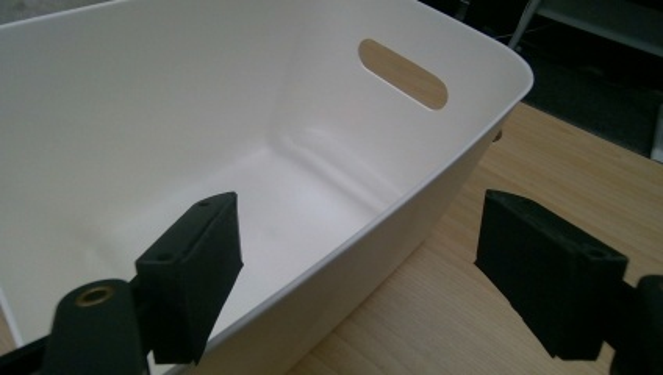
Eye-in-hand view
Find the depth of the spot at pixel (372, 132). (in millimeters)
304 millimeters

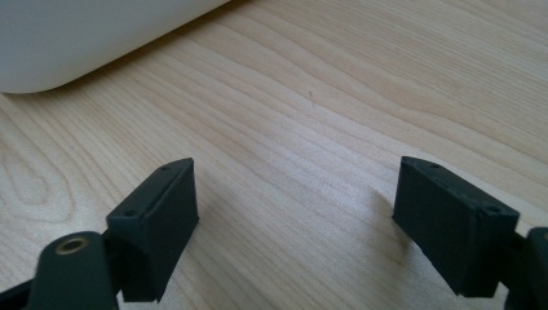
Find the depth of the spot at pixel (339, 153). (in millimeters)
118 millimeters

